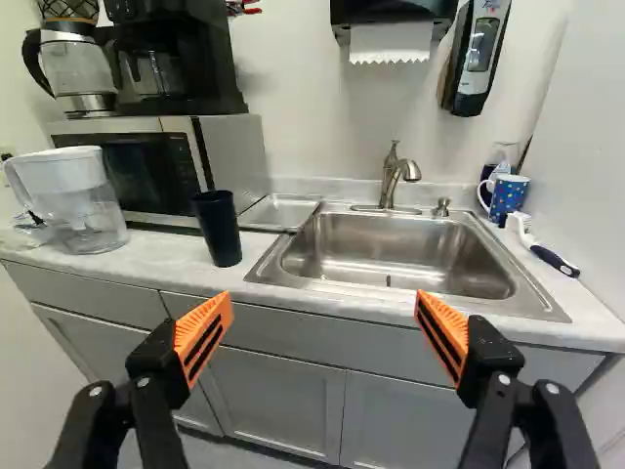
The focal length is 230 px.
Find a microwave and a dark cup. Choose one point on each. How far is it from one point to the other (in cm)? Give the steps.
Microwave: pixel (145, 172), depth ≈ 63.0 cm
Dark cup: pixel (216, 228), depth ≈ 50.8 cm
Gap in the image plane ≈ 29.9 cm
Depth gap = 63.0 − 50.8 = 12.2 cm
Straight-line distance = √(gap in the image plane² + depth gap²) = √(29.9² + 12.2²) = 32.3 cm
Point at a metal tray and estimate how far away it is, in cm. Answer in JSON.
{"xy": [278, 212], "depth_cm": 86.7}
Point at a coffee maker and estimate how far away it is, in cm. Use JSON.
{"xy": [172, 53], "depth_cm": 61.9}
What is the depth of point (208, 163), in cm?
60.0
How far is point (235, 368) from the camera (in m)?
0.64
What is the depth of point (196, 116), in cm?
54.6
